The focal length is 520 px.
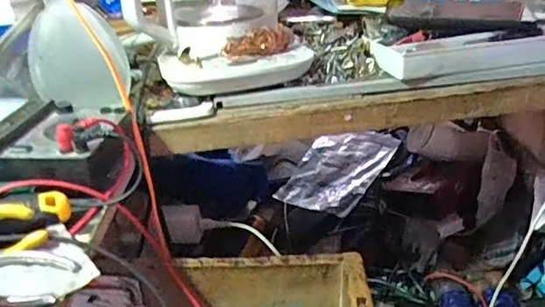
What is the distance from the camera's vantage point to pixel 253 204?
866mm

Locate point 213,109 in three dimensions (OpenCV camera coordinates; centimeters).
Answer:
(-6.0, -4.5, 52.7)

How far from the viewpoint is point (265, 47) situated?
0.553 m

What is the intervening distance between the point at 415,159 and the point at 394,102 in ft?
1.291

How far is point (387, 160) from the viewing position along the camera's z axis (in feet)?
2.869

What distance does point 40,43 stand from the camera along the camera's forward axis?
0.504 metres

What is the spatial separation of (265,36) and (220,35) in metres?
0.054

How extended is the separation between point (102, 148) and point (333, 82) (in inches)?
9.77

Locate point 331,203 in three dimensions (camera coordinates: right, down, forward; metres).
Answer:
(0.094, 0.080, 0.821)

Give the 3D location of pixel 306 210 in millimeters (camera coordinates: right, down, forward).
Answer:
(55, 92, 837)

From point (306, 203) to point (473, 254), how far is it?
0.265 metres

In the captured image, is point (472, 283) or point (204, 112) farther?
point (472, 283)

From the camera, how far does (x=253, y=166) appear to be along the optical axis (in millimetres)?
815

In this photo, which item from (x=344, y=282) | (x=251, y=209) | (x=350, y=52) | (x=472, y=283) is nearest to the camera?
(x=344, y=282)

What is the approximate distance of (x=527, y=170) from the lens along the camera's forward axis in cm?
83.0

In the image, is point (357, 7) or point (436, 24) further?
point (357, 7)

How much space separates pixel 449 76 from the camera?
1.730 feet

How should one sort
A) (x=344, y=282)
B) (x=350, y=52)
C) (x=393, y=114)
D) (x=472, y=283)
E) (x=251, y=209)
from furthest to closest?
(x=251, y=209), (x=472, y=283), (x=350, y=52), (x=393, y=114), (x=344, y=282)

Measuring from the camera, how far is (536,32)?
567 mm

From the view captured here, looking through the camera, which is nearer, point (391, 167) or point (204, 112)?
point (204, 112)

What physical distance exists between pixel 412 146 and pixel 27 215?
2.094 ft

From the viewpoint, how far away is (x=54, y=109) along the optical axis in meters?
0.483

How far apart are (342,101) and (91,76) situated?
0.849 feet
